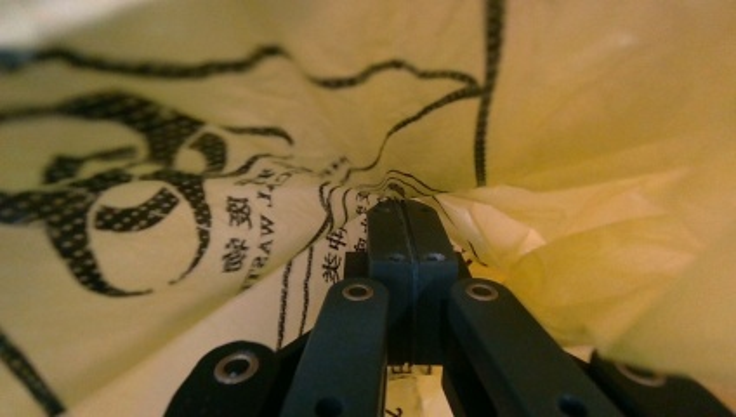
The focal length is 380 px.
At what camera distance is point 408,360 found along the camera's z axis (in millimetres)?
87

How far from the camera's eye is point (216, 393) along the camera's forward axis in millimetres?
53

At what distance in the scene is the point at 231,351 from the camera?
0.198 feet
